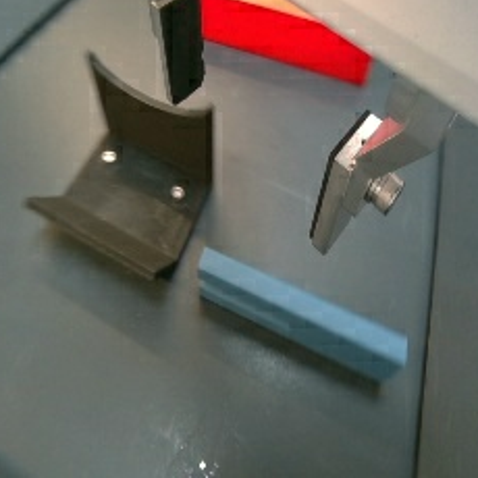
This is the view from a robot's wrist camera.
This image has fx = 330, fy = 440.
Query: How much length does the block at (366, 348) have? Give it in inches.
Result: 5.8 in
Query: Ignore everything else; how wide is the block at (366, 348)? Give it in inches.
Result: 1.5 in
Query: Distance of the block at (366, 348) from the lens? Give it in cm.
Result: 21.8 cm
